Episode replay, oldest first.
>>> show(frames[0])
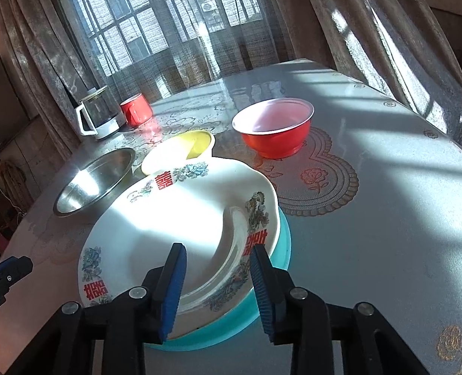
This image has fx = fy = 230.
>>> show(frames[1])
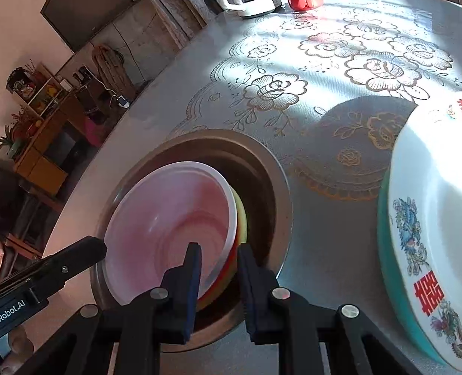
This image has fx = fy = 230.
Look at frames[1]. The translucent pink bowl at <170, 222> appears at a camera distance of 7.5 inches.
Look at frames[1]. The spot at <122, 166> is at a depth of 13.0 inches.
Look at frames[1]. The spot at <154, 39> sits 49.1 inches from the camera.
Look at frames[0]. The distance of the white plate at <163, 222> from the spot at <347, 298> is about 7.6 inches.
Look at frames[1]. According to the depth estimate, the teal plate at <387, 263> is 4.1 inches from the camera.
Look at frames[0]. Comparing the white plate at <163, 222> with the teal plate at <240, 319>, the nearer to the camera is the teal plate.
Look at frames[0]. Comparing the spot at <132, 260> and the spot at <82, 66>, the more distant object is the spot at <82, 66>.
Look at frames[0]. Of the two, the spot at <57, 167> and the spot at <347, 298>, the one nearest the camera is the spot at <347, 298>.
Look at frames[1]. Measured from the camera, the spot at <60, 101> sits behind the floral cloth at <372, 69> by 67.7 inches.
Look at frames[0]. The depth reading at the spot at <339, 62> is 30.9 inches.
